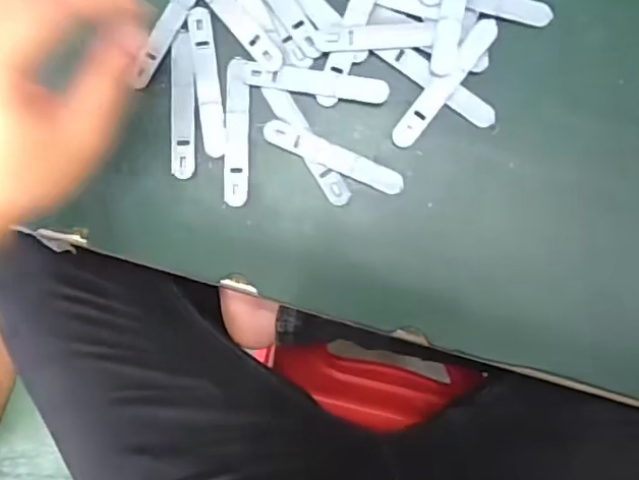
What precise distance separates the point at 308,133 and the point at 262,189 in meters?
0.047

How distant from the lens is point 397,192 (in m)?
0.373

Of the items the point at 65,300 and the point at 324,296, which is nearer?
the point at 324,296

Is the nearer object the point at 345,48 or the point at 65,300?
the point at 345,48

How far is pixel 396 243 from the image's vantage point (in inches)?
14.81

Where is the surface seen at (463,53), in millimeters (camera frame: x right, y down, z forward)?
(91, -118, 360)

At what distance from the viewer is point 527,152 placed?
1.219 feet

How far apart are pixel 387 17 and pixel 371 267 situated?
16.1 cm

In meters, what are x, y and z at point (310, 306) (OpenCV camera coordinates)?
(-0.006, 0.044, 0.381)

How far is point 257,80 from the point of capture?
1.214ft

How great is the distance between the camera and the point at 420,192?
372 mm

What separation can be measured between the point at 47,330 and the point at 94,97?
297mm

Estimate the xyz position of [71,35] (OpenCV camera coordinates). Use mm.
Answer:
(-118, -98, 273)

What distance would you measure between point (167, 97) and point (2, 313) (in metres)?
0.296

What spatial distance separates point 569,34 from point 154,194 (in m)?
0.290

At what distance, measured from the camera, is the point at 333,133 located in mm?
370

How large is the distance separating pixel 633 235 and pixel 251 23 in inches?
11.08

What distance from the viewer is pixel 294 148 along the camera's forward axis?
1.213ft

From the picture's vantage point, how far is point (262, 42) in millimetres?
366

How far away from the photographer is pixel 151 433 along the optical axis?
0.486 meters
